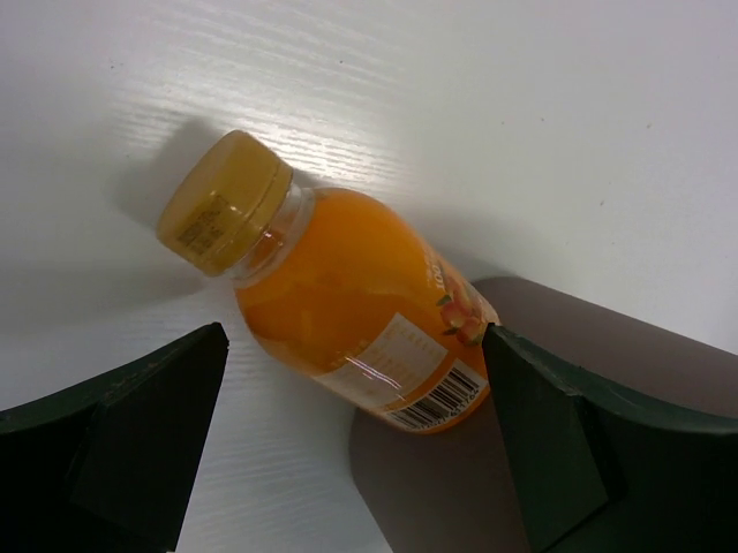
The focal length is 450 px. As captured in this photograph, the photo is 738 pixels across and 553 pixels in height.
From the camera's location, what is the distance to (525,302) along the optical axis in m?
0.20

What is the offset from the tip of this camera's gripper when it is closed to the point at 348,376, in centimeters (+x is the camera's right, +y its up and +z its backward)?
(-0.1, -1.1, 1.2)

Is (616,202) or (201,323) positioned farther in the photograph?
(616,202)

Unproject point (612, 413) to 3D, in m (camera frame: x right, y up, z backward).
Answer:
(0.039, -0.022, -0.072)

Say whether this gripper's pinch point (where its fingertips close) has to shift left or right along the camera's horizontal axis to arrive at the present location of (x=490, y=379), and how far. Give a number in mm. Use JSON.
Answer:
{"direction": "right", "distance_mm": 44}

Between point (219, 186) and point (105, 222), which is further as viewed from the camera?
point (105, 222)

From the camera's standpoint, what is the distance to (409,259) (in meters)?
0.14

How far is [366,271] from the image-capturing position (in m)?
0.13

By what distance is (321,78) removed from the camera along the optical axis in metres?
0.16

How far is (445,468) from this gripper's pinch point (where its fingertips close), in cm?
6.4

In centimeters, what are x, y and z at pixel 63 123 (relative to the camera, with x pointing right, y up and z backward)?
(-8.8, 4.3, -12.7)

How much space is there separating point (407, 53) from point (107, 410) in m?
0.15

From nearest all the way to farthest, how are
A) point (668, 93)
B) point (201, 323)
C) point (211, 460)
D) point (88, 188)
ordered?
point (88, 188), point (201, 323), point (211, 460), point (668, 93)

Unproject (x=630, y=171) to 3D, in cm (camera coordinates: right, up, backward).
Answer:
(15.5, 6.4, -27.1)

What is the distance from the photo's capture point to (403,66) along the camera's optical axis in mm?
173

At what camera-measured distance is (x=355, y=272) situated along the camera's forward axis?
12.7cm

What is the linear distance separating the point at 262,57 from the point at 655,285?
32.2 centimetres

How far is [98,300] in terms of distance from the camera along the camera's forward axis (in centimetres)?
14.7

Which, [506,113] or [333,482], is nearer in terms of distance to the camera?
[506,113]

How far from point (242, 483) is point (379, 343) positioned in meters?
0.12

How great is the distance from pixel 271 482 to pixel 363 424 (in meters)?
0.05

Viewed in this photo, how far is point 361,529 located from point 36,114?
0.824ft

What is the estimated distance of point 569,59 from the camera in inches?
8.45

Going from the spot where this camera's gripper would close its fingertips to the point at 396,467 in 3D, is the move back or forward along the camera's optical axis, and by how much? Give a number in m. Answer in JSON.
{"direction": "forward", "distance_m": 0.042}

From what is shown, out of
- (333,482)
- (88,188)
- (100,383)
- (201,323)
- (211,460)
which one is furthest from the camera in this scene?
(333,482)

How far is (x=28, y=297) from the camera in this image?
13.7 centimetres

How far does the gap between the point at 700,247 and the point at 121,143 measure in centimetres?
39.9
